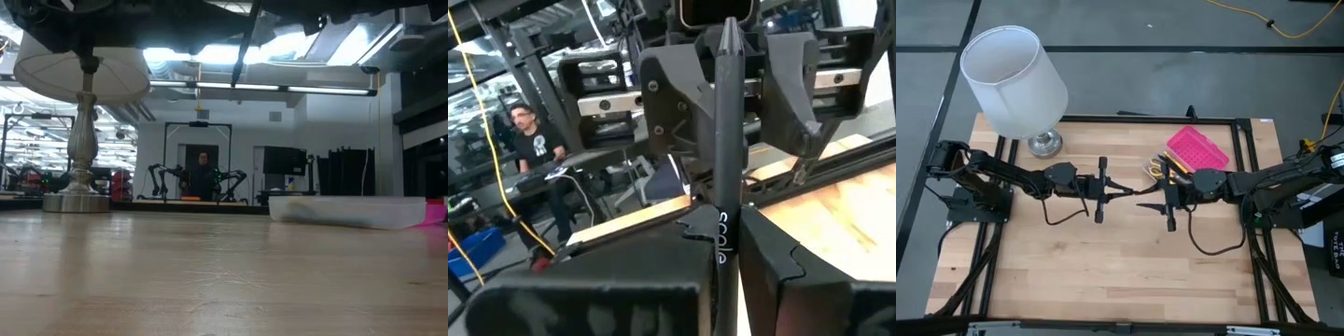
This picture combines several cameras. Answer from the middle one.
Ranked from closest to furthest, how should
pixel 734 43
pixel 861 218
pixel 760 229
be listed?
pixel 760 229, pixel 734 43, pixel 861 218

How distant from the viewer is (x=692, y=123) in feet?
0.543

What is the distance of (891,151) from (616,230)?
0.570 metres

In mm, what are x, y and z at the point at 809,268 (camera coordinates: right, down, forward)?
(29, 21, 62)

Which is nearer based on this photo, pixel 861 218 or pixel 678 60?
pixel 678 60

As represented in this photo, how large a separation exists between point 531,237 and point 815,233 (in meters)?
1.997

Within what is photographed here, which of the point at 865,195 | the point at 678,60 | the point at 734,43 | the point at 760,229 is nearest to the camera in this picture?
the point at 760,229

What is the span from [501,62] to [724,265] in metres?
3.824

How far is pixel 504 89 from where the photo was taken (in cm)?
331.4

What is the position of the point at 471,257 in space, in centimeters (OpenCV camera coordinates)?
(-187.6, 83.8, 291.8)

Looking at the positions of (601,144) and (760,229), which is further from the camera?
(601,144)

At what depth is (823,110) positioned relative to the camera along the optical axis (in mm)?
191

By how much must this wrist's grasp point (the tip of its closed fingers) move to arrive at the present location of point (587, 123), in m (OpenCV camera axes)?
(-0.067, -0.047, 0.079)

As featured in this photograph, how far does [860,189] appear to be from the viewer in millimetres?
491

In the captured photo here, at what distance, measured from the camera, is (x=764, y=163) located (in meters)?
0.765

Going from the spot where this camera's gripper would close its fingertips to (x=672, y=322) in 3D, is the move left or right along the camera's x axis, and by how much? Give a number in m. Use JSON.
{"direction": "left", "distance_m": 0.016}

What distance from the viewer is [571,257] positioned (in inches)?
25.76

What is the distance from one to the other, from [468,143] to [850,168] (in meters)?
3.887

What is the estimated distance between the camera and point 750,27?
18.5 cm

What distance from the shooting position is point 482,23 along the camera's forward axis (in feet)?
8.977

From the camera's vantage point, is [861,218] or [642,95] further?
[861,218]

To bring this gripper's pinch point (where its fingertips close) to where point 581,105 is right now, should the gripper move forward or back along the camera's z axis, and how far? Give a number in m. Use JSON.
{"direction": "forward", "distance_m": 0.071}

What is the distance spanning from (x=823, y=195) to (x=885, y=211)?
10.6cm

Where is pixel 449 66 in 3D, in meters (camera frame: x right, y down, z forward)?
(-2.323, -1.060, 3.284)

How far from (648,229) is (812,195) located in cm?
32.5

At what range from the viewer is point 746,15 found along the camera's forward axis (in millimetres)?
183

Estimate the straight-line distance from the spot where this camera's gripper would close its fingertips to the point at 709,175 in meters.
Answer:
0.441
